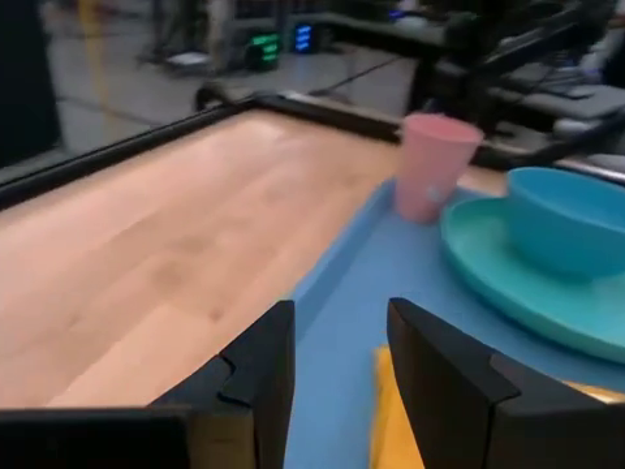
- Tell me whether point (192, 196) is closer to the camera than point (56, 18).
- yes
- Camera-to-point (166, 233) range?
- 0.41 m
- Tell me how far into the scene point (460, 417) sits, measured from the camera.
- 0.07 m
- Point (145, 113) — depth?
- 3.21 m
